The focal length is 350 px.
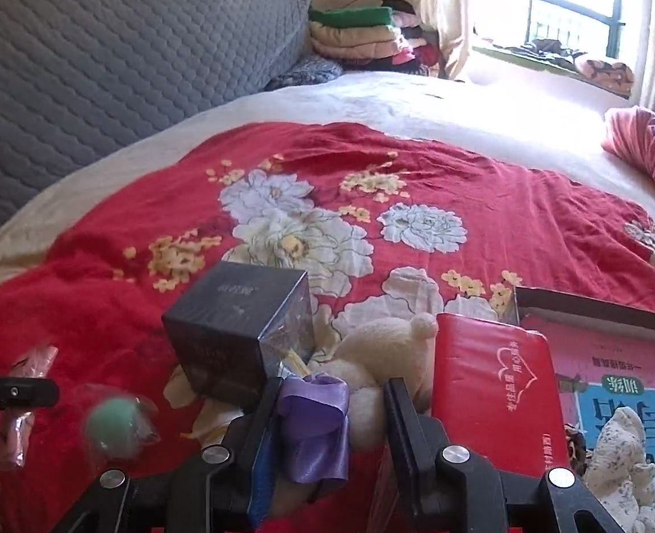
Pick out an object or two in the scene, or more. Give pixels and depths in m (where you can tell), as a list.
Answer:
- black cube box (238, 339): 0.188 m
- small cream teddy bear (386, 351): 0.128 m
- floral cloth (627, 454)
- red tissue pack (495, 391): 0.129 m
- grey headboard (89, 64): 0.570 m

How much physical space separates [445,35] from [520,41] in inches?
44.93

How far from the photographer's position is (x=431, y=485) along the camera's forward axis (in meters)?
0.067

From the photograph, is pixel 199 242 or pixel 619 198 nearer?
pixel 199 242

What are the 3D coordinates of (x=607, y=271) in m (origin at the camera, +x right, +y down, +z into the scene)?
(0.333, -0.002, 0.325)

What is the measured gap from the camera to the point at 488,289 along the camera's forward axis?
0.305 m

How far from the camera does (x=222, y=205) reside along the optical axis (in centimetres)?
45.5

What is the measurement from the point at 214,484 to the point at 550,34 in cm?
387.1

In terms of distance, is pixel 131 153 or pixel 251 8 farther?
pixel 251 8

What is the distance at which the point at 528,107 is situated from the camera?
1137mm

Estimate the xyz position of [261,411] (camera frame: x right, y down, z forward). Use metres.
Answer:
(-0.020, 0.042, 0.095)

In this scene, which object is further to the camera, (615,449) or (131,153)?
(131,153)

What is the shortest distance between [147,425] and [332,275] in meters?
0.207

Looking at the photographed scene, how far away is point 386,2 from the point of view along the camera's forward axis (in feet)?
6.786

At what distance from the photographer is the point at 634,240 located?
0.366m

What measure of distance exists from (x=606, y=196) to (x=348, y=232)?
50.5 centimetres

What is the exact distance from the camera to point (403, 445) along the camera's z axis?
0.265ft

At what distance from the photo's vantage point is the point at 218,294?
22.2 cm
